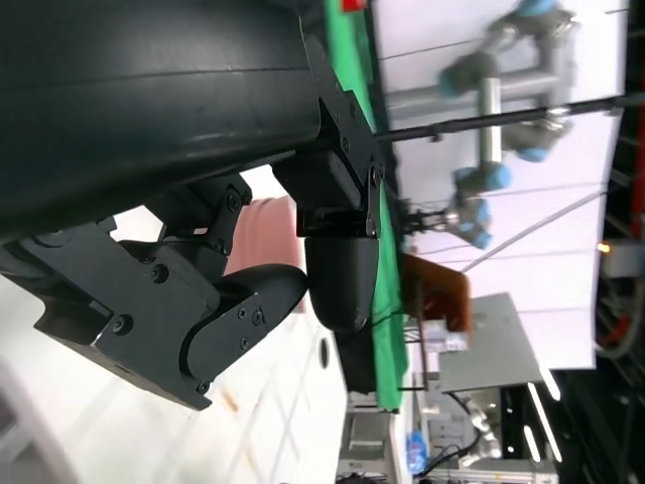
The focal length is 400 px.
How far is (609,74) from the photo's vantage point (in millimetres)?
1643

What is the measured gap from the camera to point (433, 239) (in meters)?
2.03

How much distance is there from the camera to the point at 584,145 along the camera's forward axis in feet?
6.21

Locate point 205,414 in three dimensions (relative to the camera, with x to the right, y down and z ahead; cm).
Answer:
(-11.3, 15.9, 36.4)

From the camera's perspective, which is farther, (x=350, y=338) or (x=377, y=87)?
(x=377, y=87)

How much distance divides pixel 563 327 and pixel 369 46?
1982mm

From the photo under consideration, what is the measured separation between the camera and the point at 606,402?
4363mm

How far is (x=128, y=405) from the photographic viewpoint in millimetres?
276

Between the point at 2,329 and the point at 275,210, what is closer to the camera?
the point at 2,329

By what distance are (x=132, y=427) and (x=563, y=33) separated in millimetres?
1886

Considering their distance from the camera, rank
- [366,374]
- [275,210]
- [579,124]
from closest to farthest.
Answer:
[275,210] < [366,374] < [579,124]

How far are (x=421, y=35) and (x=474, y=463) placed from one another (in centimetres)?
255.7

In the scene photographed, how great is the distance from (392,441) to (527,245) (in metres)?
1.42

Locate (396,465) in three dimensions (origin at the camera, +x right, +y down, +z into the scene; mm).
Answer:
(213, 693, 1230)

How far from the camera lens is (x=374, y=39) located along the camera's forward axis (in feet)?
4.17

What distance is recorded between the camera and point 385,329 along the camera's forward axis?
1058 millimetres

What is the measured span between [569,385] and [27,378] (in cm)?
563.3

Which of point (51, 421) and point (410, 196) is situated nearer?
point (51, 421)

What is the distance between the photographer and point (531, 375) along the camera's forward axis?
54.06 inches

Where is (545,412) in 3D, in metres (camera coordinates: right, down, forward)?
(2.610, 2.050, 4.743)

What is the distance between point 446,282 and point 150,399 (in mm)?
1023

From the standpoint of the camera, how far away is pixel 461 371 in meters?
1.49

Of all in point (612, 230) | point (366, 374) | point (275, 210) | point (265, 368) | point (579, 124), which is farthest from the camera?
point (612, 230)
